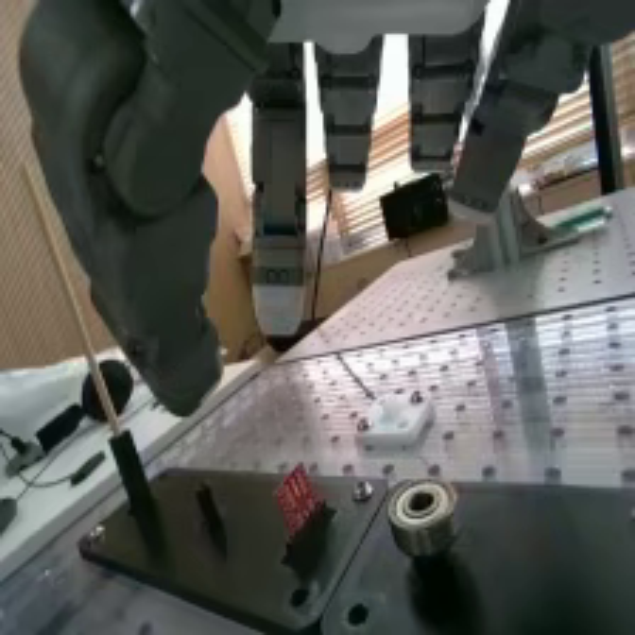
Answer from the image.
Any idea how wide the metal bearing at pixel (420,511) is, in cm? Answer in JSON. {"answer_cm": 2.0}
